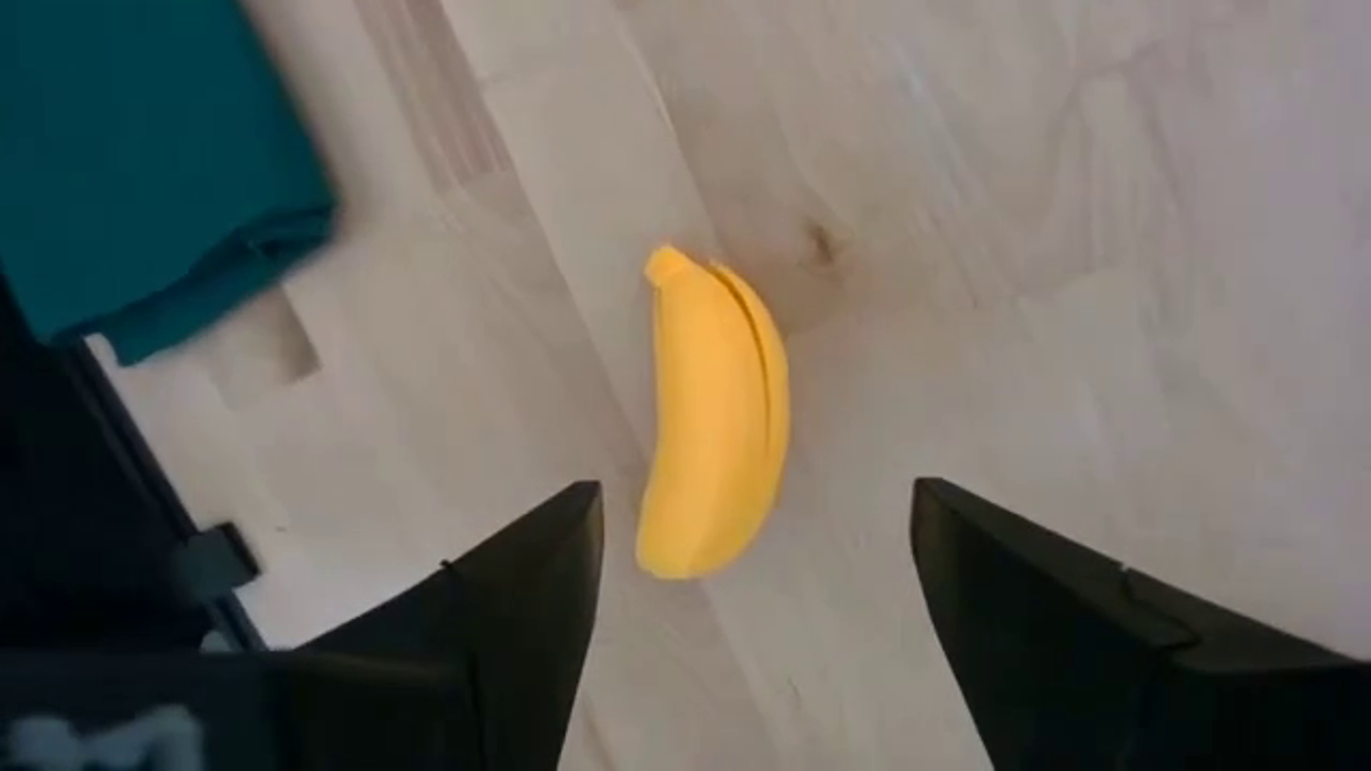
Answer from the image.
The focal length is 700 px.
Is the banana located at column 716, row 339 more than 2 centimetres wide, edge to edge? yes
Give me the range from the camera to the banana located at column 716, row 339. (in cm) 17.7 centimetres
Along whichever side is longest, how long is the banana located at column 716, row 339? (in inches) 3.4 inches
